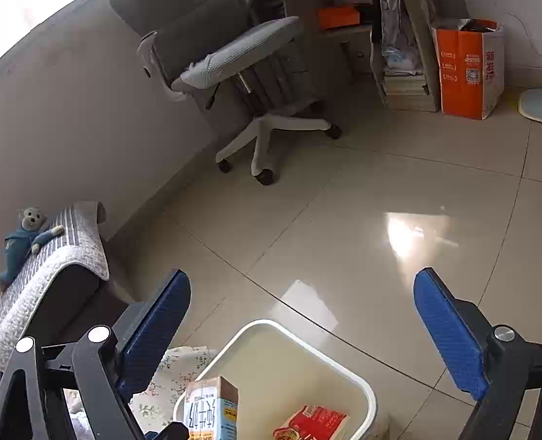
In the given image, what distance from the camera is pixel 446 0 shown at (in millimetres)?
764

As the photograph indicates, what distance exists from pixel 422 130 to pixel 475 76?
0.276m

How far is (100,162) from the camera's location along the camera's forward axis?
1178 mm

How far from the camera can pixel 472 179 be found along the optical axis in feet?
2.213

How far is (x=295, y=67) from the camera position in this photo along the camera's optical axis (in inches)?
51.13

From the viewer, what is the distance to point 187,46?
3.382 ft

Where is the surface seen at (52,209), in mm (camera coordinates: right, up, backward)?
(-992, 18, -1085)

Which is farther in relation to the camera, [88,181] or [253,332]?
[88,181]

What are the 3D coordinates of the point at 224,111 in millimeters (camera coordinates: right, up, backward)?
(-237, 524, -1384)

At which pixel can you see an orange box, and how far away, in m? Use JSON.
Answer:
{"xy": [469, 70], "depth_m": 0.708}

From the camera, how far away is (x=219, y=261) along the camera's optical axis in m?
0.958

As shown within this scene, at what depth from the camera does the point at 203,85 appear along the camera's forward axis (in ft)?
2.837

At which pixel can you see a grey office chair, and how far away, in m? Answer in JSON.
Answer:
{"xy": [231, 61], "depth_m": 0.811}

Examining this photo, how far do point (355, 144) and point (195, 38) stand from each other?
78.0 cm

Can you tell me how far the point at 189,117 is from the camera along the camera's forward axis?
4.496 feet

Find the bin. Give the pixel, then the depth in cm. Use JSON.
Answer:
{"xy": [352, 385], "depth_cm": 28.3}

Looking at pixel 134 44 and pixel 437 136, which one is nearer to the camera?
pixel 437 136

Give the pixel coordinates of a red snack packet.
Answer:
(311, 433)

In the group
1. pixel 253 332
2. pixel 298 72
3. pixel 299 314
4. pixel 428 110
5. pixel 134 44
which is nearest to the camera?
pixel 253 332

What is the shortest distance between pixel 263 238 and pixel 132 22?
101.9 cm

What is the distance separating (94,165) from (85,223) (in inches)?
14.83

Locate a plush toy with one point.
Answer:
(25, 240)
